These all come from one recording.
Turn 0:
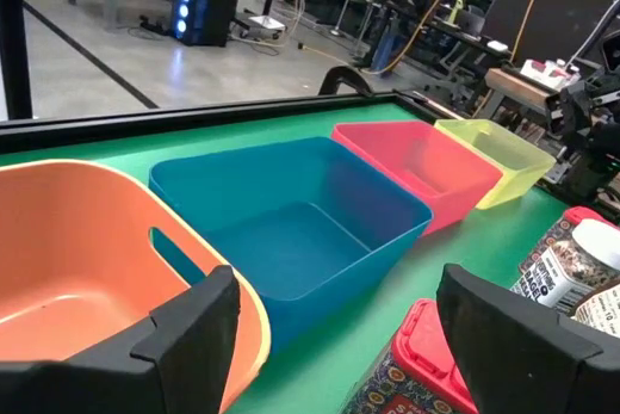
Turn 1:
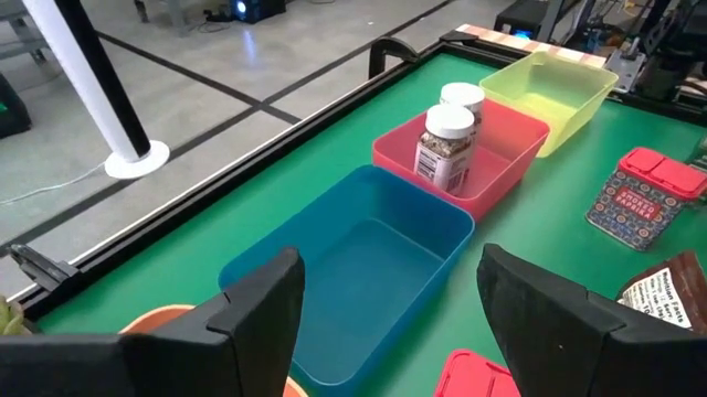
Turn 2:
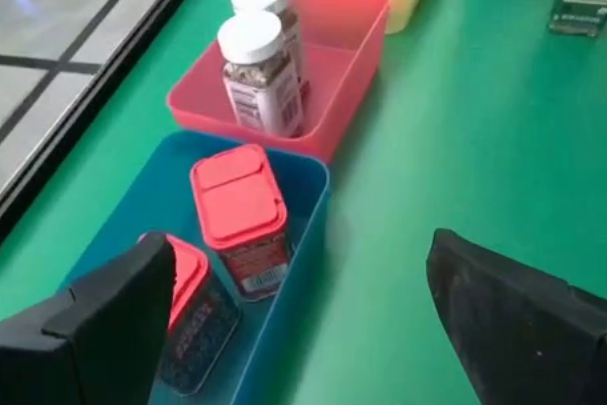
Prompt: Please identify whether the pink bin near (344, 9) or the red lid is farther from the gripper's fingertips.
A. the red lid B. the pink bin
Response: B

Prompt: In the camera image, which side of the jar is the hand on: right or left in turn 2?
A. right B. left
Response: A

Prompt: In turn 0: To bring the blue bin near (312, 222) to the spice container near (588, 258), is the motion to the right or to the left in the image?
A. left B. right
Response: B

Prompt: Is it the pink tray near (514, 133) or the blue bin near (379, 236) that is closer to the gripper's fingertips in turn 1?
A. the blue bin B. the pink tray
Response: A

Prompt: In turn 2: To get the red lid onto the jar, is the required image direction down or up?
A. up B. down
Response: A

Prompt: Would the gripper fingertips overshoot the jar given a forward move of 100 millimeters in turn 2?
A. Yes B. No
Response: B

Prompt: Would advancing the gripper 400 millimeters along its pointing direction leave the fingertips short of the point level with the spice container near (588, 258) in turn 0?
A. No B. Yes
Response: A

